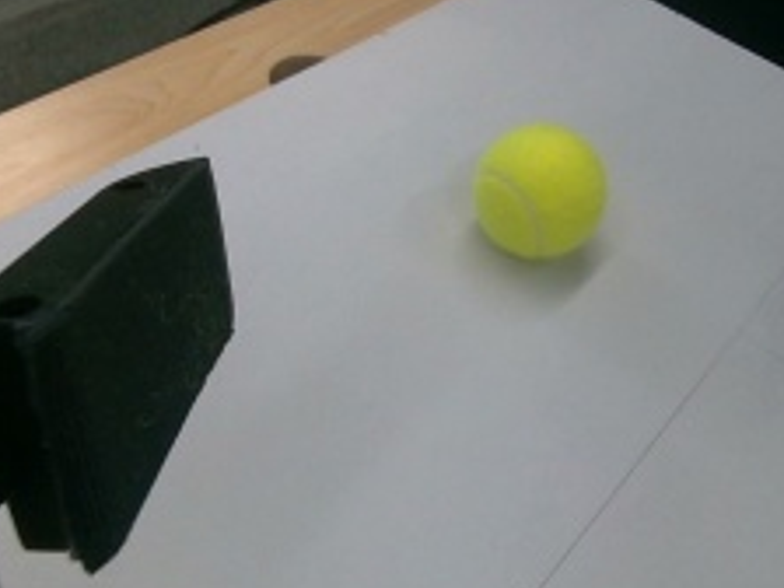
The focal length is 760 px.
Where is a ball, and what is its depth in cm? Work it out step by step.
Location: (540, 194)
Opposite edges: (540, 124), (540, 260)
Size in pixels = 260 - 124 = 136 px
Physical size: about 6.6 cm
Depth = focal length * physical size / size in pixels = 760 * 6.6 / 136 = 36.9 cm
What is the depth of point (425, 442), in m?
0.319
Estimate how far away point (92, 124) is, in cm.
44.9
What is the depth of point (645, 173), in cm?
45.8
